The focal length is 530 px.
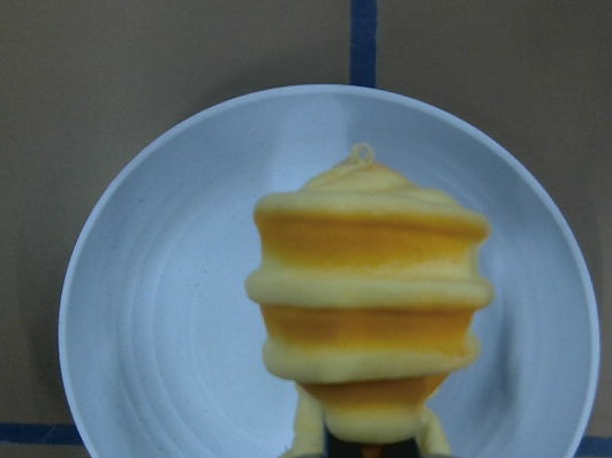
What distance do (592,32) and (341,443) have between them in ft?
0.569

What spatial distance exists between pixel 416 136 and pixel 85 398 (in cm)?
16.2

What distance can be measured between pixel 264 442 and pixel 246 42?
167 millimetres

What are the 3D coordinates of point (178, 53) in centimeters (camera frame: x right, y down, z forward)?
(-5.0, -6.9, 21.2)

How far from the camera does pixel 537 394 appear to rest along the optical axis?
0.668 feet

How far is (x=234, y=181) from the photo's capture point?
8.29 inches

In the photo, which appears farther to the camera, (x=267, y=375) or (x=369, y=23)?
(x=267, y=375)

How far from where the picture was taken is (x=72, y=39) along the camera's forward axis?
0.214m

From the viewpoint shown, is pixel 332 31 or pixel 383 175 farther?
pixel 332 31

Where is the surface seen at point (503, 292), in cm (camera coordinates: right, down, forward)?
(7.9, 2.6, 20.9)

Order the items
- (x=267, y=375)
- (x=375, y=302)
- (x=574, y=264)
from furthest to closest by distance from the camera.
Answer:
(x=267, y=375) > (x=574, y=264) > (x=375, y=302)

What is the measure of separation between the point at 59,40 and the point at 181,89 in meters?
0.052

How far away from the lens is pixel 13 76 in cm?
21.9

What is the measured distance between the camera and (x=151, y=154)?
7.38 inches

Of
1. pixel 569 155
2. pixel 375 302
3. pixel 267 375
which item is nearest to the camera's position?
pixel 375 302

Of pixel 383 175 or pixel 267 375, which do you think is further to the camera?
pixel 267 375

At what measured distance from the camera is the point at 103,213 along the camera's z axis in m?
0.193

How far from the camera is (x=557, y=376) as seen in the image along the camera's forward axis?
0.648 ft

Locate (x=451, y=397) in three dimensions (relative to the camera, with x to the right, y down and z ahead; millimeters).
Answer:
(61, 71, 220)

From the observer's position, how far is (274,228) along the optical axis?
120 mm

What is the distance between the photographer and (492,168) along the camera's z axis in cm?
18.7

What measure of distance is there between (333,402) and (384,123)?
0.358 feet
